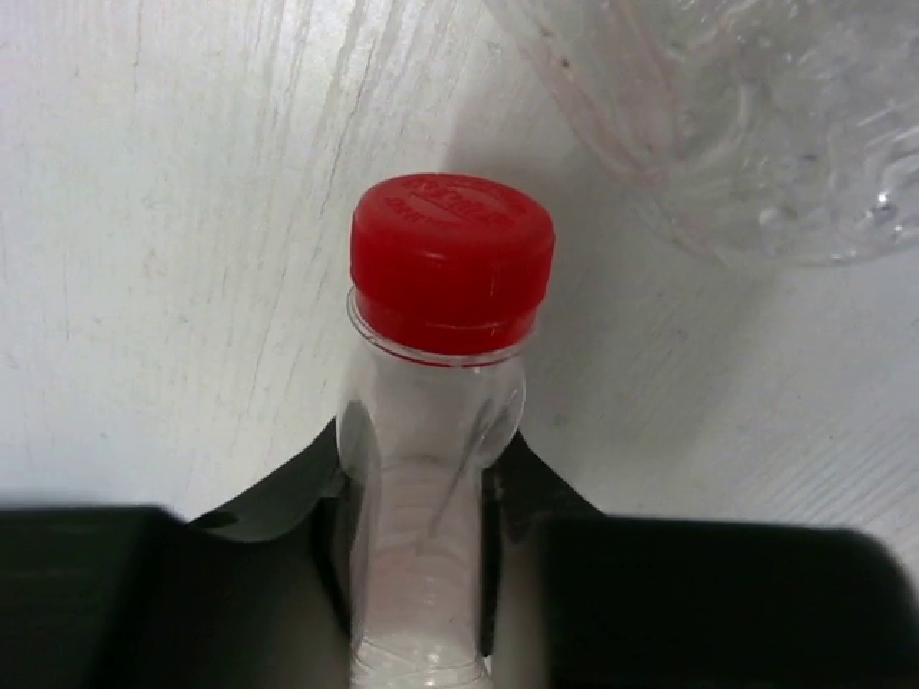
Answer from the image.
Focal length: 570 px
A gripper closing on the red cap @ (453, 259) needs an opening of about 3.6 cm.
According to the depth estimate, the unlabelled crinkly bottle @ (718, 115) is 10.8 cm from the camera.
